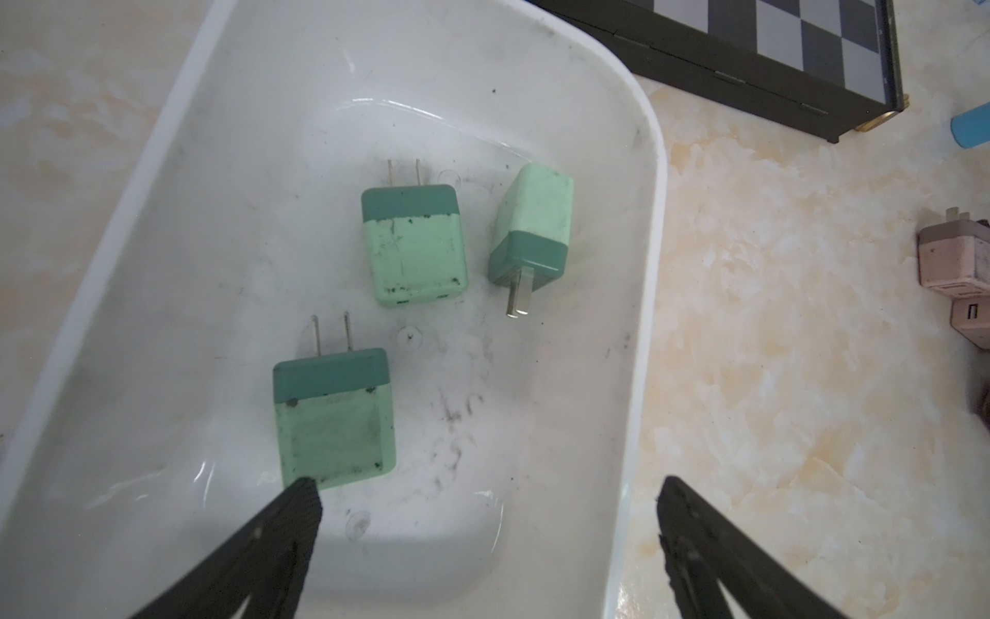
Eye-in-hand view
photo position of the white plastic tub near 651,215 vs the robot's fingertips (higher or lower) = higher
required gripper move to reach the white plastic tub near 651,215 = 6.1 centimeters right, then 5.7 centimeters up, then 7.0 centimeters forward
